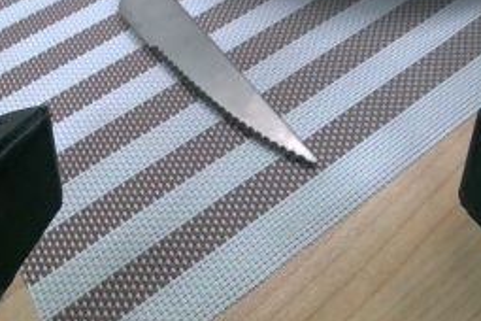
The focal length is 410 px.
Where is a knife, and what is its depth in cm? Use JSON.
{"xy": [157, 17], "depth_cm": 15.6}
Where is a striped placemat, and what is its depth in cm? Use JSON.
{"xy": [376, 42], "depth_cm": 14.8}
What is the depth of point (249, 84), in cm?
13.9
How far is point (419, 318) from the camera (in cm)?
10.4
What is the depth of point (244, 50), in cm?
15.1
